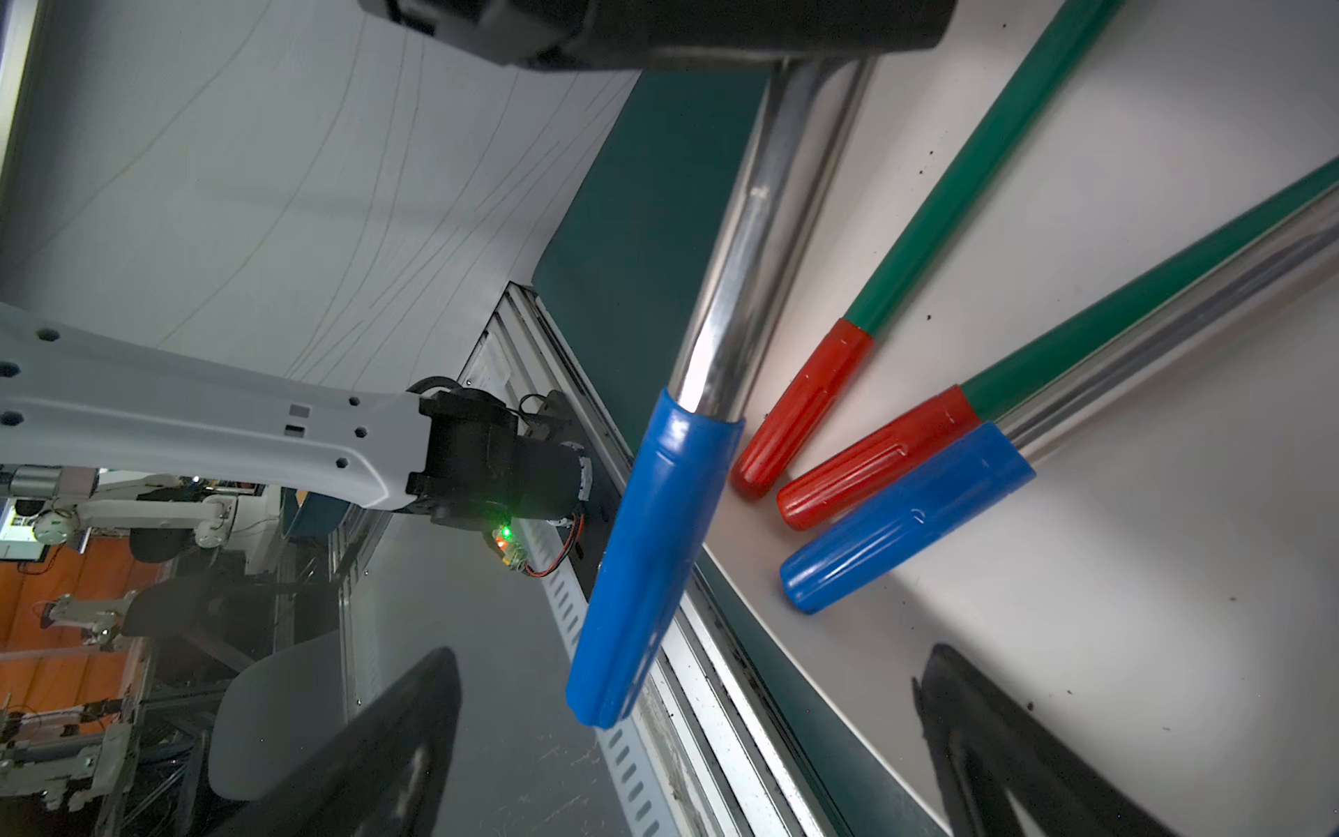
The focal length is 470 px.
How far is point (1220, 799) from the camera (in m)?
0.160
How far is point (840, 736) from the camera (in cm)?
24.5
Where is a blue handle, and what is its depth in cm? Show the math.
Position in the image: (978, 472)
Opposite edges: (787, 595), (1013, 447)
Span in the image = √((1013 − 787)² + (595 − 447)²) = 270 px
True span ≈ 11.0 cm
Distance = focal length × true span ÷ span in the image = 470 × 11.0 ÷ 270 = 19.1 cm
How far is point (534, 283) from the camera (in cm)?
56.2
